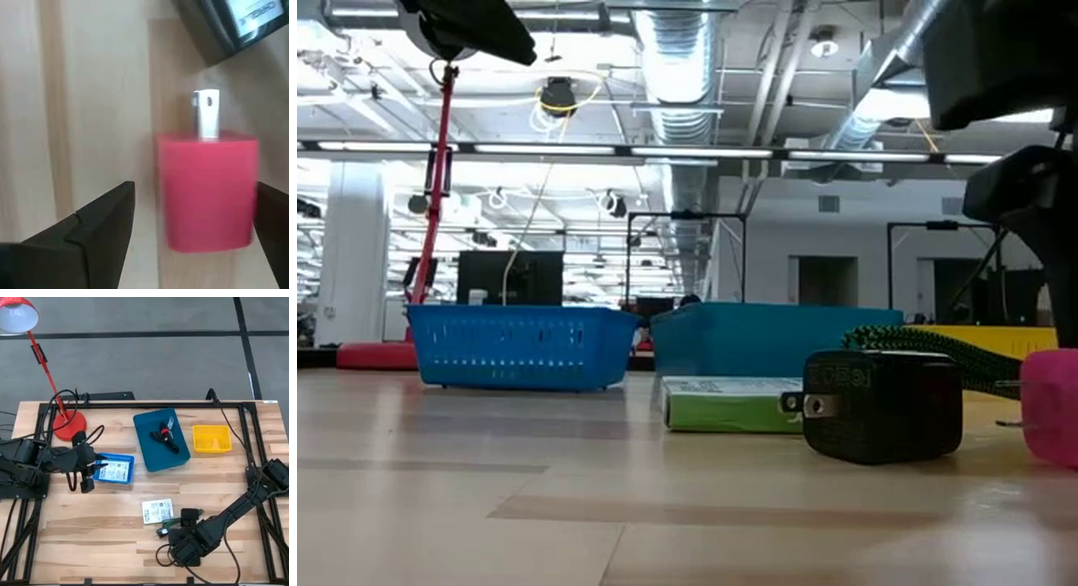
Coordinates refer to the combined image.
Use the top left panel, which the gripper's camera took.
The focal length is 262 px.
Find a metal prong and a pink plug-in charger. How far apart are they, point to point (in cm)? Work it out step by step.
Metal prong: pixel (205, 115), depth ≈ 9.3 cm
Pink plug-in charger: pixel (207, 192), depth ≈ 8.7 cm
Difference across the image ≈ 2.6 cm
Depth difference = 9.3 − 8.7 = 0.6 cm
Straight-line distance = √(difference across the image² + depth difference²) = √(2.6² + 0.6²) = 2.7 cm
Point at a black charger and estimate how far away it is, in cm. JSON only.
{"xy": [233, 23], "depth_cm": 7.9}
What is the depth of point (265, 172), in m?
0.12
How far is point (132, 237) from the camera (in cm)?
12.1
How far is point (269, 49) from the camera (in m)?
0.11
